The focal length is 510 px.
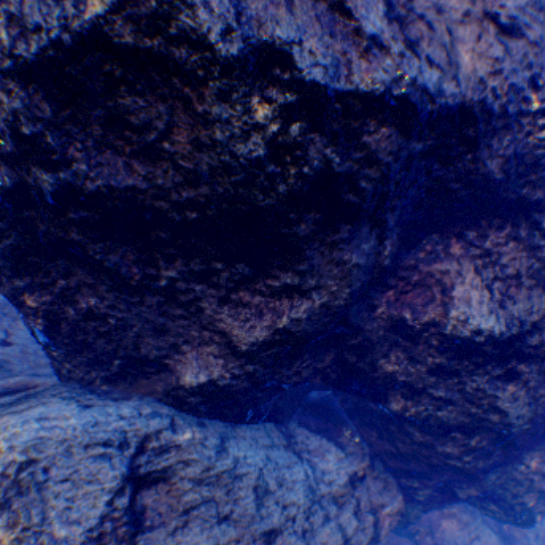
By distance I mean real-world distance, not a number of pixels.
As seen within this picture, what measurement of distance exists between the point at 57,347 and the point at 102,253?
1084 millimetres

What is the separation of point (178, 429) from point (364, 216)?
198 cm

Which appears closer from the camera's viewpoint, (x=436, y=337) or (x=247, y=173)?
(x=247, y=173)

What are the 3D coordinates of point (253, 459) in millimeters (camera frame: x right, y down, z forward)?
(-153, 1549, 4006)

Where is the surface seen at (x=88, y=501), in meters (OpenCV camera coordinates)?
(-1.12, 1.41, 2.98)

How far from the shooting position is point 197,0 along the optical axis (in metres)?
2.27

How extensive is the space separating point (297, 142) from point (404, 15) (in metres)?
0.98

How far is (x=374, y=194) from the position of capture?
9.87 feet

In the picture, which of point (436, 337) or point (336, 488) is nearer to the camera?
point (436, 337)

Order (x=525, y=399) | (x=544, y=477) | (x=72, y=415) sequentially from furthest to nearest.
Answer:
(x=544, y=477) > (x=525, y=399) > (x=72, y=415)

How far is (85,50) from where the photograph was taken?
2306 millimetres

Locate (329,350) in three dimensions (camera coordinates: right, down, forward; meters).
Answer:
(0.45, 0.62, 3.86)

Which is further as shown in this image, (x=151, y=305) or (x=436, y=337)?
(x=436, y=337)

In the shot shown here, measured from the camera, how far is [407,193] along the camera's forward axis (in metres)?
3.36

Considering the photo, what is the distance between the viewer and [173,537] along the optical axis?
10.8ft

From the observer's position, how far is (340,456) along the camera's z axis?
4.77 m

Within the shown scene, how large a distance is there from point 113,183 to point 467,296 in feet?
8.20

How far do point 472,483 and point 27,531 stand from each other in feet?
14.3

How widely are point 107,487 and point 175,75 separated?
240 cm

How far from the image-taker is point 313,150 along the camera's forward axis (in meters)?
2.63

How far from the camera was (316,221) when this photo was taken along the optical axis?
9.49 feet

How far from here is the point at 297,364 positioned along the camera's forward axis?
374 cm

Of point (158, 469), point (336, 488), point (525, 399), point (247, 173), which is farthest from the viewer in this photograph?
point (336, 488)
